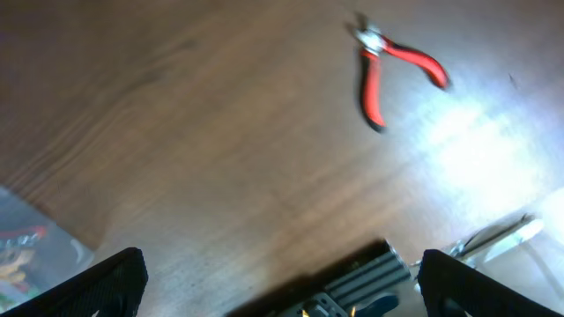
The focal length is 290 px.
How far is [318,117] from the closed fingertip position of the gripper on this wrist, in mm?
222

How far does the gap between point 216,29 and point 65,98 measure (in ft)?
0.582

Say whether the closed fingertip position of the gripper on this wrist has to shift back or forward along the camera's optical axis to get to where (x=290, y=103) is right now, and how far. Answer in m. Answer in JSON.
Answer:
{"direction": "forward", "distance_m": 0.199}

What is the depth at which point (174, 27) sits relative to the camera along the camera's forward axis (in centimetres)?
26.6

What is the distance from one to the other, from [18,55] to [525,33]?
48.3 cm

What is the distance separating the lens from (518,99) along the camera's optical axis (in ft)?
0.940

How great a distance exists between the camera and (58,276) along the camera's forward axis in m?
0.407

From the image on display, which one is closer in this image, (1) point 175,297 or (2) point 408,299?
(2) point 408,299

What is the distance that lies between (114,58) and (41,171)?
173 millimetres

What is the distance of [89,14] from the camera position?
0.861 ft

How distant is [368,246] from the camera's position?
1.219ft

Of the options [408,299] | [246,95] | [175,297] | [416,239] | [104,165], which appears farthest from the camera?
[175,297]

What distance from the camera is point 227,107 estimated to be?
29.7 centimetres

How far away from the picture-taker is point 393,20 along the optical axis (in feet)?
0.849

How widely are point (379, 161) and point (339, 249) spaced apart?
0.436 feet

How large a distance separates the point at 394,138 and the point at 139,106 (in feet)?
0.893

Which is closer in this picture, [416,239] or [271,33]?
[271,33]

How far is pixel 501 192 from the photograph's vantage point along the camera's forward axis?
1.092 feet

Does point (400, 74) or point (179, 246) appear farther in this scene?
point (179, 246)

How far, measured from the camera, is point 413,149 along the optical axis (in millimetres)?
312

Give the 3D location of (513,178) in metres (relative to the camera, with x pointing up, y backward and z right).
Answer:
(-0.024, -0.324, 0.268)

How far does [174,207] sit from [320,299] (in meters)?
0.223

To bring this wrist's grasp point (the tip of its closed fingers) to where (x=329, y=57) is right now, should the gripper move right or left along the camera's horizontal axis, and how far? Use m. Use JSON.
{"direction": "right", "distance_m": 0.048}

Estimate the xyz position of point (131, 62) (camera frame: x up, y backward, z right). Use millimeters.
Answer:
(94, -279, -145)

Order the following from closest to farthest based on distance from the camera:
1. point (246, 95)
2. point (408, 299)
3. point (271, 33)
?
1. point (271, 33)
2. point (246, 95)
3. point (408, 299)

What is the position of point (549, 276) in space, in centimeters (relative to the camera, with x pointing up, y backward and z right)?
(-16.1, -38.6, 36.7)

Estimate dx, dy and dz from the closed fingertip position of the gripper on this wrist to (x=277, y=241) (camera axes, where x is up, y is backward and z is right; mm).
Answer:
(-75, -276, -3)
